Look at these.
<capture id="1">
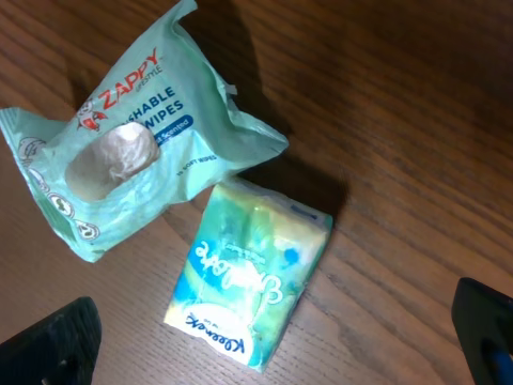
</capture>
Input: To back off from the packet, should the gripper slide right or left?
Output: right
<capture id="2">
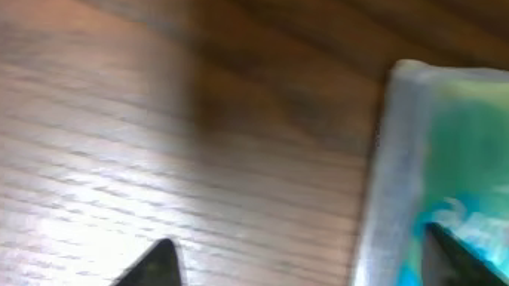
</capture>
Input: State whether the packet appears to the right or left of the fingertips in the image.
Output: right
